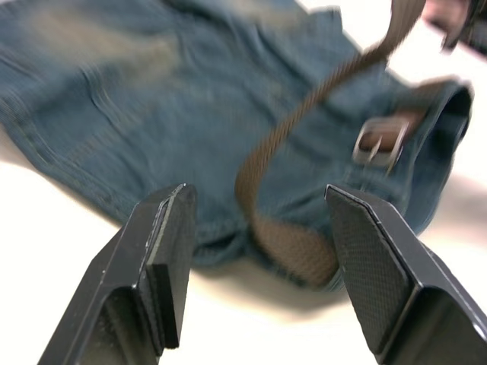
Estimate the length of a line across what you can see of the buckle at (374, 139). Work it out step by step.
Actual size ≈ 4.0 cm
Endpoints: (359, 135), (401, 146)
Size in the image = √((401 - 359)² + (146 - 135)²) = 43 px
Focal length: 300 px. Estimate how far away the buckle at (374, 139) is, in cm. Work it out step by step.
Distance = focal length × actual size / size in the image = 300 × 4.0 / 43 = 27.9 cm
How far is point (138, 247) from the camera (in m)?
0.06
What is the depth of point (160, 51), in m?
0.31
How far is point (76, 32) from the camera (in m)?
0.30
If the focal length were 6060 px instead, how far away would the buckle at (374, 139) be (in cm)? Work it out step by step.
Distance = focal length × actual size / size in the image = 6060 × 4.0 / 43 = 563.7 cm
